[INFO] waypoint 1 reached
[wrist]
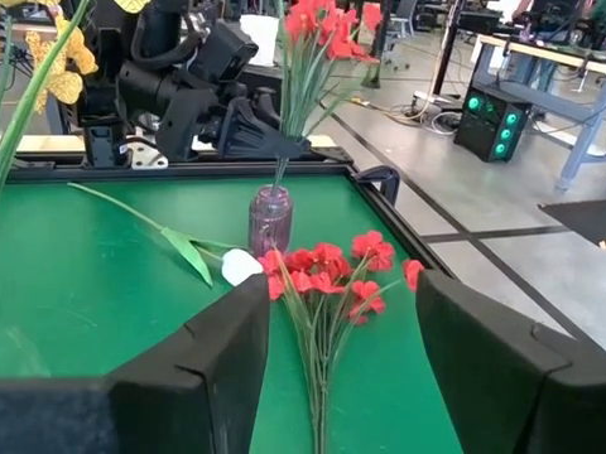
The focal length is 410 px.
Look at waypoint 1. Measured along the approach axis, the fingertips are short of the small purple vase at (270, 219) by 289 mm.
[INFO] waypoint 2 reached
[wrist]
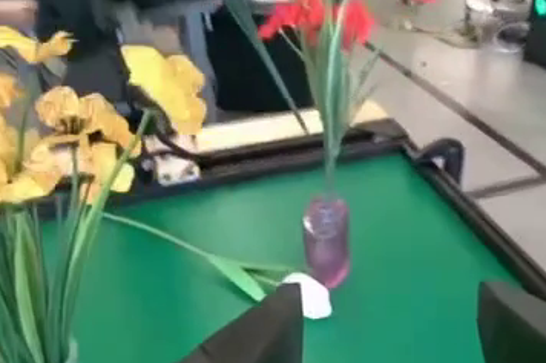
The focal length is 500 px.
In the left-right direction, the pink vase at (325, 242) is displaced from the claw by 20 mm to the left.
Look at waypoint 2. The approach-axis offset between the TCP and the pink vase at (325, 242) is 334 mm.
